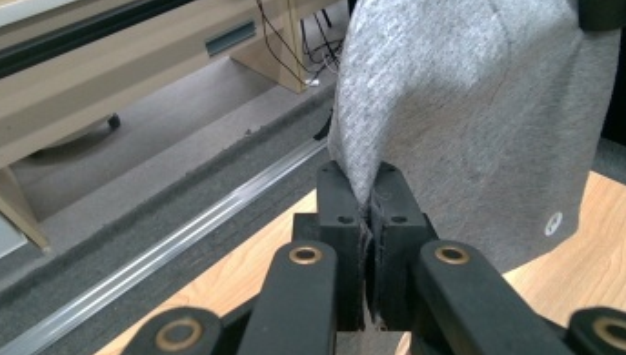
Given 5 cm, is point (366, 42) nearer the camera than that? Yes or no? No.
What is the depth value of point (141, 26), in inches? 47.3 in.
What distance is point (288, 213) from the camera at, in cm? 54.0 cm.
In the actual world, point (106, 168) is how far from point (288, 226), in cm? 130.8 cm.
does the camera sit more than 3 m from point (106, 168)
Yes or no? No.
